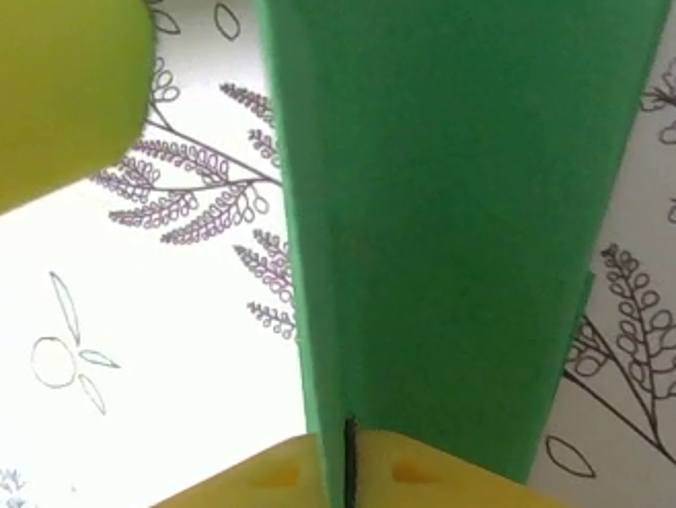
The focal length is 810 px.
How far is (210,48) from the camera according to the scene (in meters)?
0.108

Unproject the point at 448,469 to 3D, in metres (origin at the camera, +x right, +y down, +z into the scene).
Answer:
(0.011, 0.021, 0.082)

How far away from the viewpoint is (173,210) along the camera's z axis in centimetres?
11.4

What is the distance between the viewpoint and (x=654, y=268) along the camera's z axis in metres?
0.092

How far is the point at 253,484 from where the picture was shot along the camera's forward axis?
8.0 centimetres

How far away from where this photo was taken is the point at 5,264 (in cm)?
12.6

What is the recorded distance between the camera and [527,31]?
0.092 meters

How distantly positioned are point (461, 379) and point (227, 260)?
0.035 meters

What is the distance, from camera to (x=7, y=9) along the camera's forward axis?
0.056 metres

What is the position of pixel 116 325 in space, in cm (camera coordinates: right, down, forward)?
(-3.3, 1.0, 11.9)

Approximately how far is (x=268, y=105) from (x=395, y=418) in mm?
44

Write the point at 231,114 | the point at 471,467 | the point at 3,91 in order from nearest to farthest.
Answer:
the point at 3,91 → the point at 471,467 → the point at 231,114

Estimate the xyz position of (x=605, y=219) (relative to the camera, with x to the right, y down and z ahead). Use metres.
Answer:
(0.031, -0.004, 0.093)

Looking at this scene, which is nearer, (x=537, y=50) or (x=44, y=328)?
(x=537, y=50)

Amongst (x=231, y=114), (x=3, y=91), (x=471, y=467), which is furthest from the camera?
(x=231, y=114)

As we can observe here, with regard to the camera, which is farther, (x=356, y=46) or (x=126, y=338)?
(x=126, y=338)

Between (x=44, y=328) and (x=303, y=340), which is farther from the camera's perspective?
(x=44, y=328)

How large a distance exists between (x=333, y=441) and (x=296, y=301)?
2.1 centimetres

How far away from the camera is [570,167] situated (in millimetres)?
93

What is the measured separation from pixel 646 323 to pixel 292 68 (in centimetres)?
5.2

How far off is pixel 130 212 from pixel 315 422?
4.3 cm

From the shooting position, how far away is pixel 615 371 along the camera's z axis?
95 millimetres
